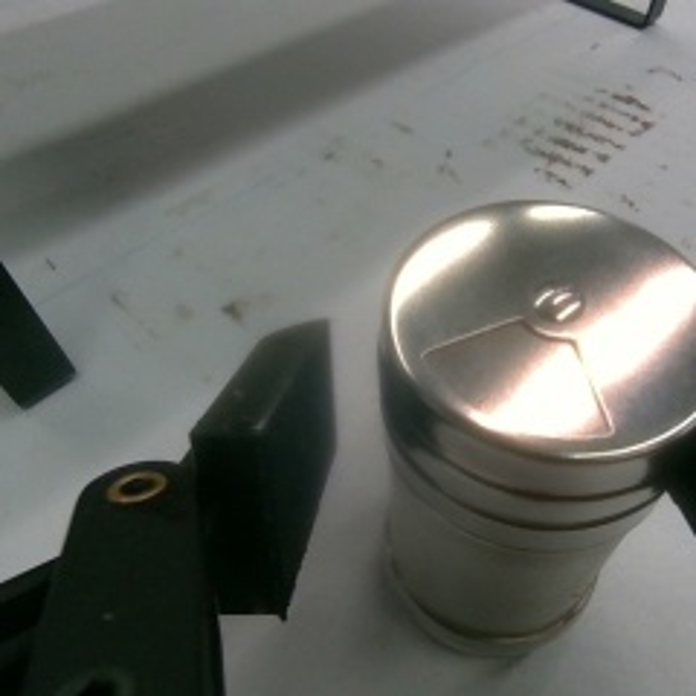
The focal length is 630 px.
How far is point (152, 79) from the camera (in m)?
0.246
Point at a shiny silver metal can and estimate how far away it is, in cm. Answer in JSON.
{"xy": [555, 346], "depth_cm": 6.9}
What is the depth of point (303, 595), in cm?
12.9
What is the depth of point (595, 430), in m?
0.063
